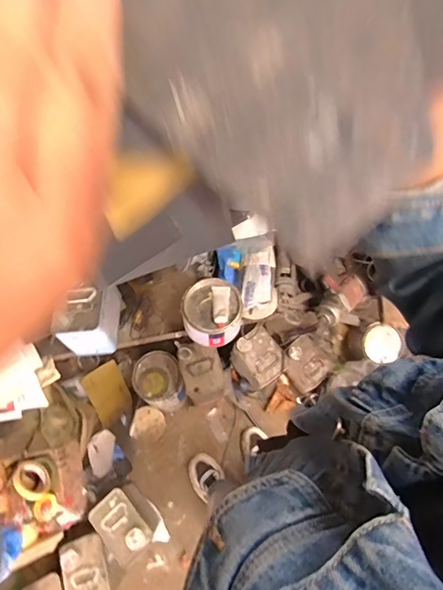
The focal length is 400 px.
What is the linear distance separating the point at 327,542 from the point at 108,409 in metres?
1.325

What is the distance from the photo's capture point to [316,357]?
139.3 cm

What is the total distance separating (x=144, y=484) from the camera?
4.525ft

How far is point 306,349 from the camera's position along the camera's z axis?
1.405 metres

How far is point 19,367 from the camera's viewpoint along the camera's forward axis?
0.983m

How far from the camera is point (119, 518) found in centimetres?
112.3

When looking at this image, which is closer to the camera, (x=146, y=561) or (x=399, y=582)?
(x=399, y=582)

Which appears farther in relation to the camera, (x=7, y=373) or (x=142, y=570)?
(x=142, y=570)

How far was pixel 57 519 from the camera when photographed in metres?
1.046

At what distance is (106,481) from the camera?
135.0cm

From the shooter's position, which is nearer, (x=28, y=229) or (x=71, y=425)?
(x=28, y=229)

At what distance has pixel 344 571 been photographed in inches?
7.41

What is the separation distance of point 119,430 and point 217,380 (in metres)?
0.384

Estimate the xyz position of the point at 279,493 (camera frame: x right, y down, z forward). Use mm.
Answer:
(37, 127, 266)

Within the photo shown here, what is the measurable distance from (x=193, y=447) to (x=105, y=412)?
1.079 feet

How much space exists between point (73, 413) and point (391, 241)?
1.245m

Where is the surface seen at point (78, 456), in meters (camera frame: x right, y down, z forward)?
(-0.400, 0.450, 1.174)

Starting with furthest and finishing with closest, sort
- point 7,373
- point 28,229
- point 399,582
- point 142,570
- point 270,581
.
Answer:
point 142,570, point 7,373, point 270,581, point 399,582, point 28,229

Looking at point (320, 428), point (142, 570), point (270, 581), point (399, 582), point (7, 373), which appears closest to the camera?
point (399, 582)

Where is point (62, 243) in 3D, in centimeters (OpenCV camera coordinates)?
(-3.8, -1.2, 9.5)

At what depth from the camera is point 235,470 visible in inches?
55.06

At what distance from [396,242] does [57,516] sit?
109.6cm

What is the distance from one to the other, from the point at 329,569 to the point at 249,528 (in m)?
0.064
